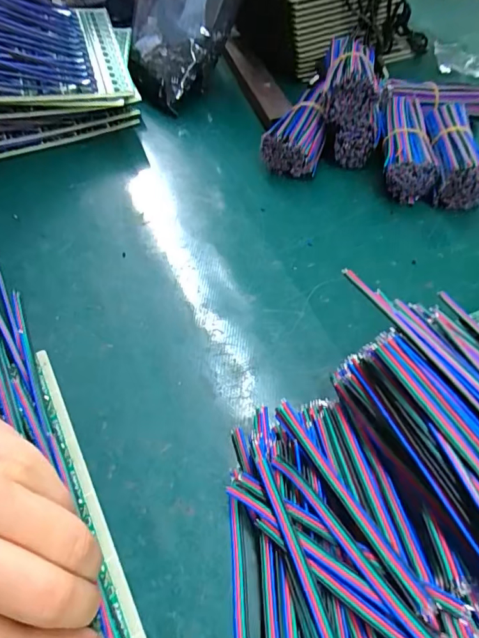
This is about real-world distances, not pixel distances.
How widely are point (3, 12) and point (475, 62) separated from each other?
1.635 feet

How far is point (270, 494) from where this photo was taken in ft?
0.637

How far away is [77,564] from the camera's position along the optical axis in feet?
0.513

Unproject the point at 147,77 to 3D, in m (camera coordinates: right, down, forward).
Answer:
(-0.096, -0.252, 0.456)

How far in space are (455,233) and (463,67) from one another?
11.53 inches

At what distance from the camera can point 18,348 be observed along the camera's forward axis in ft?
0.849

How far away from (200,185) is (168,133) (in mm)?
99

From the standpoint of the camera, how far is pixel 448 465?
0.161m

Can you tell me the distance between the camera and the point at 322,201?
1.193ft

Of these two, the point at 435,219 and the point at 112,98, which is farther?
the point at 112,98

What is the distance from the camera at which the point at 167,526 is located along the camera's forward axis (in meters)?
0.207

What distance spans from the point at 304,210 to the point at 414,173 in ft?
0.290

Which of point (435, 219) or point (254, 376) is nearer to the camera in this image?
point (254, 376)

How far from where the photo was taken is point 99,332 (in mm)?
285

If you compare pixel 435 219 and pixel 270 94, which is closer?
pixel 435 219

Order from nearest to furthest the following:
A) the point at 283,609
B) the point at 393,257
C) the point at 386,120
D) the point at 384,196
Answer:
1. the point at 283,609
2. the point at 393,257
3. the point at 384,196
4. the point at 386,120

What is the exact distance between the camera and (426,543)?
6.69 inches

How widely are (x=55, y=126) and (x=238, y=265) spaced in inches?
9.74

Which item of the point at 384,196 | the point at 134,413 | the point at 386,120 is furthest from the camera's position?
the point at 386,120

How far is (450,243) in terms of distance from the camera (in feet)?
1.077

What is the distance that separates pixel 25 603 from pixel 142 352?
150mm

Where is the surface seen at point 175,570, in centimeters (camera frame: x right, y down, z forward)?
(-2.9, 11.2, 19.5)

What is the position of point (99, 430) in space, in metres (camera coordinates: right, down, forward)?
(-0.076, 0.061, 0.240)
